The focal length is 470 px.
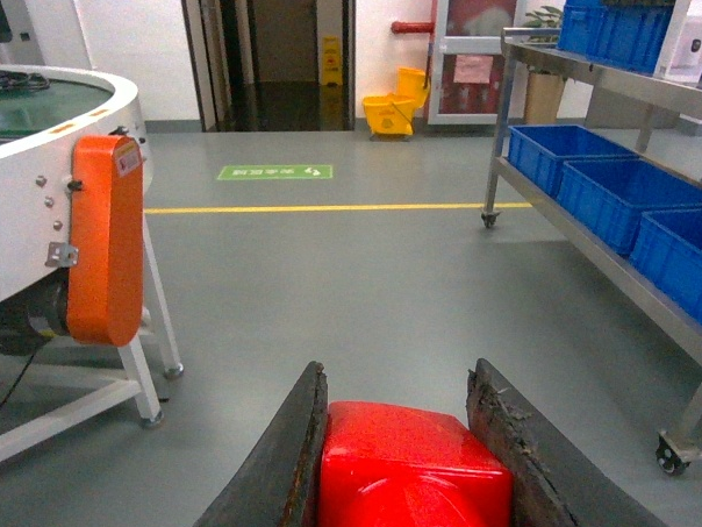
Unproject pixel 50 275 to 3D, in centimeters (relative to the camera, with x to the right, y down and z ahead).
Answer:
(-62.2, 2.5, 97.1)

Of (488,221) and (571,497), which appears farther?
(488,221)

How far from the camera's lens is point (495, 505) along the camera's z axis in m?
0.073

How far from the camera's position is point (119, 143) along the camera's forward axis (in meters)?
0.977

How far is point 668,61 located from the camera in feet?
4.223

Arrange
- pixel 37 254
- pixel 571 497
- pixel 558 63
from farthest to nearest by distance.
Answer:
pixel 558 63 → pixel 37 254 → pixel 571 497

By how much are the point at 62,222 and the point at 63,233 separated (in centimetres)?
2.1

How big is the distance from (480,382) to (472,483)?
0.020 m

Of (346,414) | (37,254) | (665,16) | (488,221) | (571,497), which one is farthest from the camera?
(488,221)

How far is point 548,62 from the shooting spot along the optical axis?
1798mm

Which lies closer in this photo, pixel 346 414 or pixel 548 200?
pixel 346 414

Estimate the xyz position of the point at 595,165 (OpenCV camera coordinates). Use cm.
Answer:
(93.8, -37.5, 178.5)

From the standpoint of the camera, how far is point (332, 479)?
0.066m

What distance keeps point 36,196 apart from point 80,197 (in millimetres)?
83

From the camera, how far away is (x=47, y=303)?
3.153 ft

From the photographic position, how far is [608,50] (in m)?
1.636

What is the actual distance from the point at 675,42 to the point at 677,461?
1.107 m

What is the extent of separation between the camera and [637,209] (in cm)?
137.5

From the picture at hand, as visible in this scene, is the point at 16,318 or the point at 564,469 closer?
the point at 564,469

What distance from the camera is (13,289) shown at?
2.826ft

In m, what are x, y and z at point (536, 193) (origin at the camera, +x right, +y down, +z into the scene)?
(0.754, -0.283, 1.901)

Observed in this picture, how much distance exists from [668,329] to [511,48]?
143.3 cm

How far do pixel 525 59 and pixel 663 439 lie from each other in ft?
5.015
